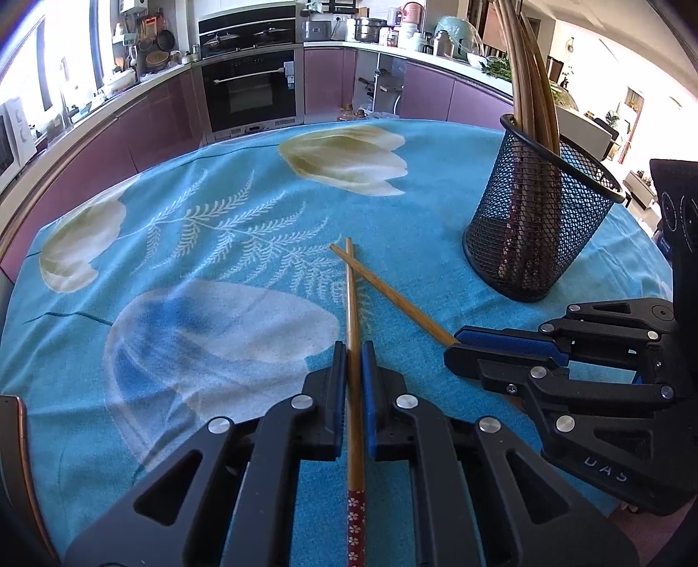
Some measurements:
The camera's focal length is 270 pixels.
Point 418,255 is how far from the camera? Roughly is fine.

17cm

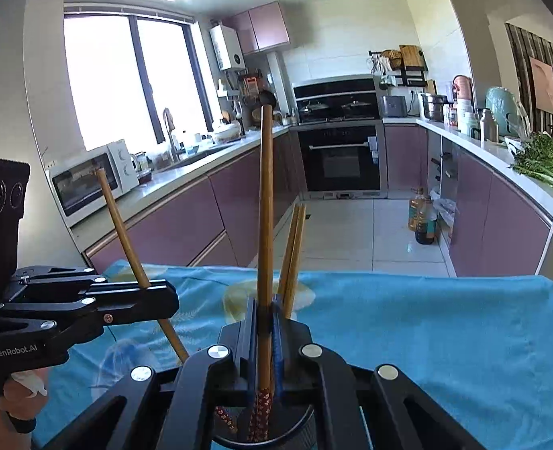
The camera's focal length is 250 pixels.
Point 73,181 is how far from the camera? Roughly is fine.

68cm

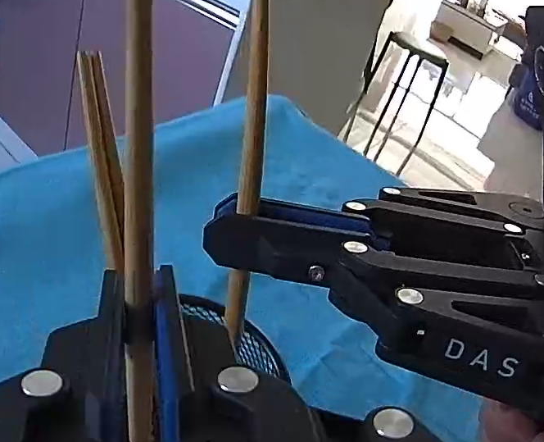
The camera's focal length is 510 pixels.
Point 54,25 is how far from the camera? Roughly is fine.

104cm

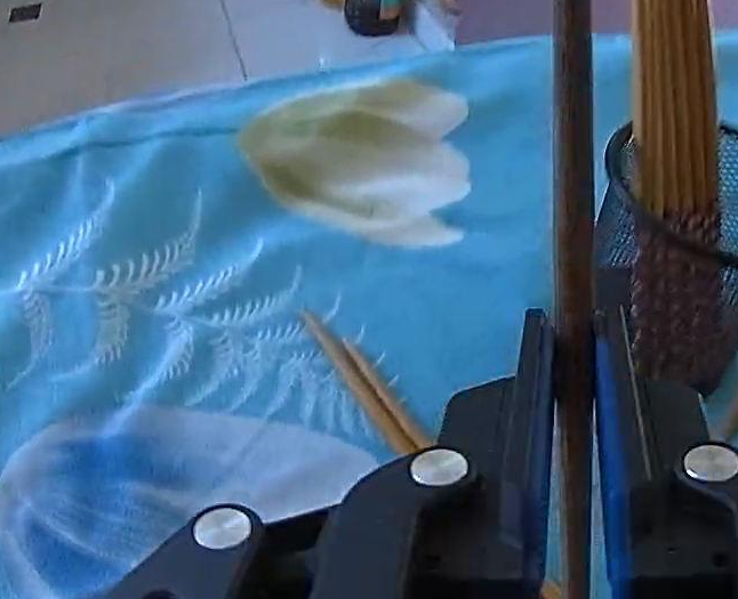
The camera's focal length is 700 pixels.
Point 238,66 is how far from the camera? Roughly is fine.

170cm

